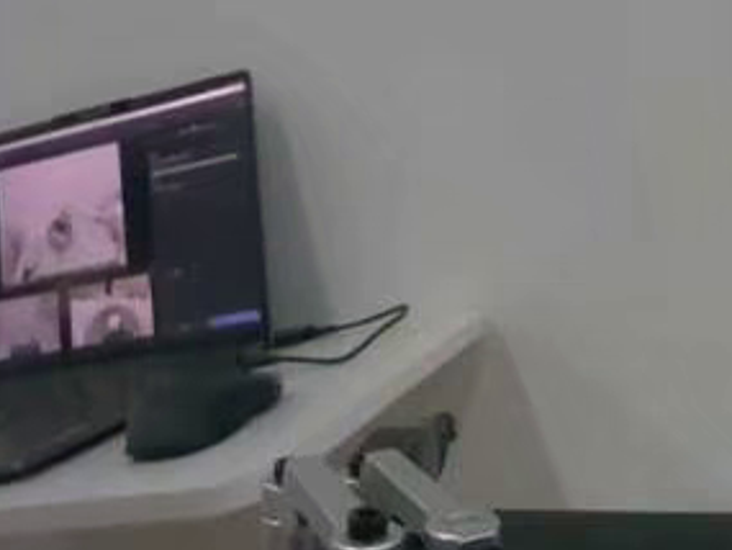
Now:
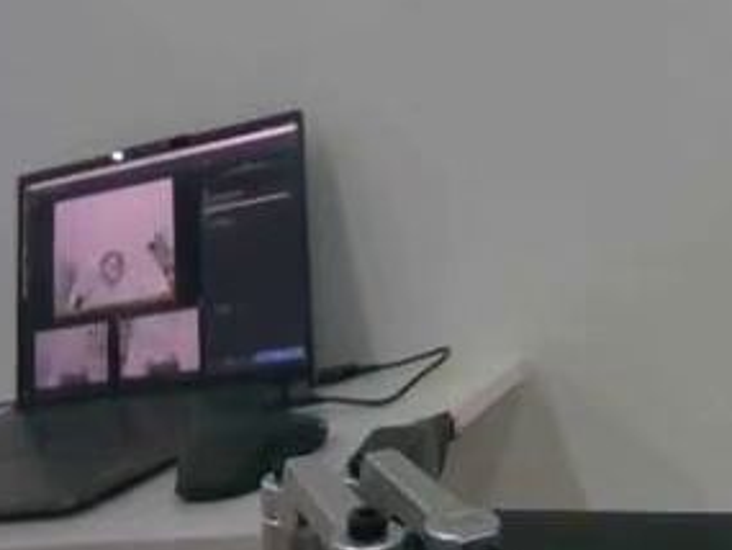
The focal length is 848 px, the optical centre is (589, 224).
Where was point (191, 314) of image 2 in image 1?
[142, 280]
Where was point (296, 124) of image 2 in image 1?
[244, 84]
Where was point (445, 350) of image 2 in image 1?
[403, 308]
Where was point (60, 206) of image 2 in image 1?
[2, 175]
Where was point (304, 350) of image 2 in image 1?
[259, 313]
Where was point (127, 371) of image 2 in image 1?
[79, 340]
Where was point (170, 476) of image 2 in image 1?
[121, 438]
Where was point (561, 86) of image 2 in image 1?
[511, 39]
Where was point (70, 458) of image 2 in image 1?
[21, 426]
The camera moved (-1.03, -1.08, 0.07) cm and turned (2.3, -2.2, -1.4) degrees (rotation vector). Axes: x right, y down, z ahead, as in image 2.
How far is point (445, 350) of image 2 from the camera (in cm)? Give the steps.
Same point in image 1: (403, 308)
Lens distortion: small
With the camera's turn undone = (403, 308) rotated by (-2.3, 2.2, 1.4) degrees = (434, 338)
Parallax in y = 338 - 350 = -12 px
Pixels from centre = 338 - 224 = 114 px
Depth = (focal length × move down - pixels from centre × move ahead) / parallax = (848 × (-1.08) - 114 × 0.07) / (-12) = (-915.84 - 7.98) / (-12) = -923.82 / (-12) = 77.0 cm
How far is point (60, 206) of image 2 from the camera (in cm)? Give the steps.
Same point in image 1: (2, 175)
Lens distortion: too large to triangulate
Depth ≈ 88.9 cm
